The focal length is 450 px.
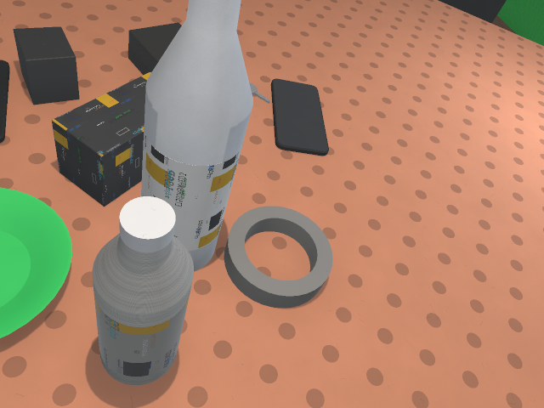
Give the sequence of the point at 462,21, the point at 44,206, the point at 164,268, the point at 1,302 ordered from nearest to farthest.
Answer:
the point at 164,268, the point at 1,302, the point at 44,206, the point at 462,21

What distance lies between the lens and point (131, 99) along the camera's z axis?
46.8cm

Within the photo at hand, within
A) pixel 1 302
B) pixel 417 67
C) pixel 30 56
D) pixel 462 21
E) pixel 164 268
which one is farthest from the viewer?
pixel 462 21

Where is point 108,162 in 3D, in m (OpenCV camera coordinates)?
(-0.154, -0.039, 0.423)

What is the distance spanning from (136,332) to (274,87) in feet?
1.511

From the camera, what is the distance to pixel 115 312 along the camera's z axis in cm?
27.2

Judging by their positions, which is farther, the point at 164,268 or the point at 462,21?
the point at 462,21

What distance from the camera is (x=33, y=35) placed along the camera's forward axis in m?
0.517

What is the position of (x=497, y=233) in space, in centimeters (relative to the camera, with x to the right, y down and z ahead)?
(29.3, 3.8, 58.5)

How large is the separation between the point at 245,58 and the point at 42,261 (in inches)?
17.57

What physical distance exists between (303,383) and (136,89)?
1.112ft

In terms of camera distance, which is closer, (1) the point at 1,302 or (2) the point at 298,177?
(1) the point at 1,302

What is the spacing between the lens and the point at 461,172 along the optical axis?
2.137 feet

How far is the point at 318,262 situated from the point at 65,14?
0.531 meters

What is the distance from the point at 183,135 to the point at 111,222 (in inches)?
7.58

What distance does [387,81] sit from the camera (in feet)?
2.522

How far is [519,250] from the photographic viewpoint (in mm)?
575

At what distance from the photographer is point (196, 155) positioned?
31.6cm

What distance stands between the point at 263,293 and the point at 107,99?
25.2 centimetres

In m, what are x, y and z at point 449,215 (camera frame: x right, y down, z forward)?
(0.230, 0.015, 0.585)

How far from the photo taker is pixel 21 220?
417 mm

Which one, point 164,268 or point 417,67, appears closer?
point 164,268

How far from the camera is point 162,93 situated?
294mm
